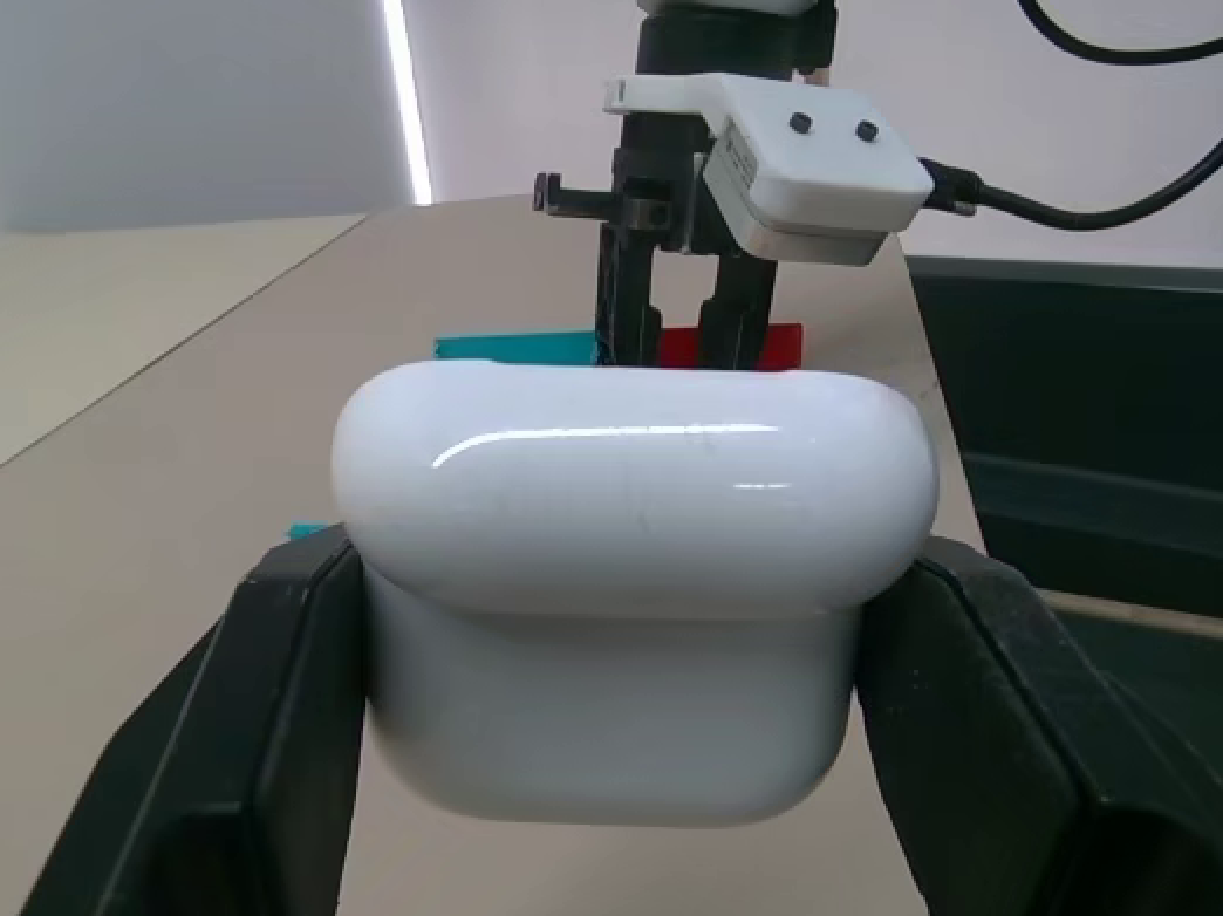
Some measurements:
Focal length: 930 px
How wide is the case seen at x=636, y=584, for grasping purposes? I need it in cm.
4.5 cm wide.
